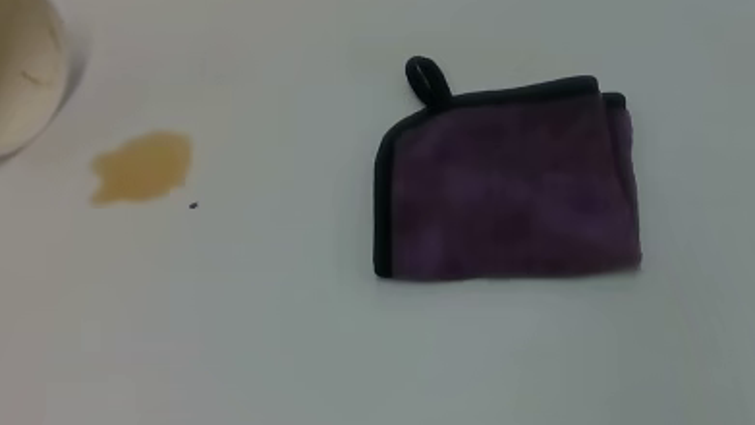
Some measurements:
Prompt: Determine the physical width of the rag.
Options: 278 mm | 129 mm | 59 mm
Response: 129 mm

